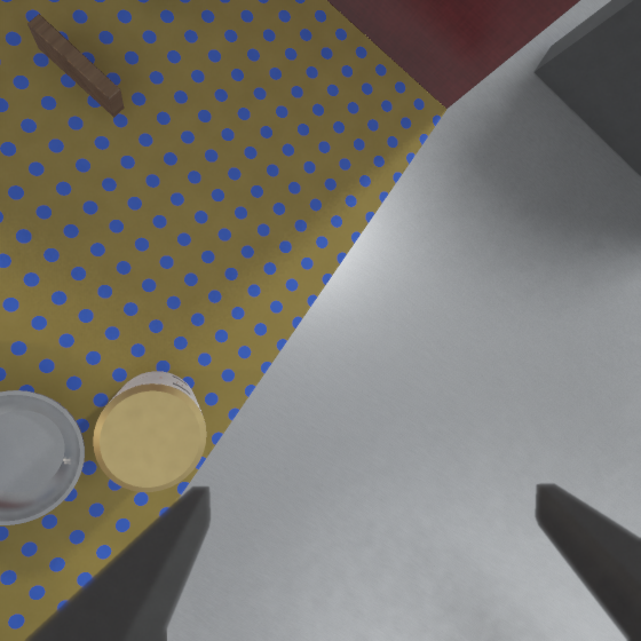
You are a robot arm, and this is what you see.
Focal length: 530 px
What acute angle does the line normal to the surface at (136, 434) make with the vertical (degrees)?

0 deg

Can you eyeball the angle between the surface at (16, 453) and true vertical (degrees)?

90 deg

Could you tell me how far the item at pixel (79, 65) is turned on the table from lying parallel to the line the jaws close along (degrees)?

41 deg

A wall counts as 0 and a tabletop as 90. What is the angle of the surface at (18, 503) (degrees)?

49 deg

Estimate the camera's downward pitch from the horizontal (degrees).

74 deg

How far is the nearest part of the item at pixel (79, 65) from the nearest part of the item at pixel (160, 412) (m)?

0.21 metres

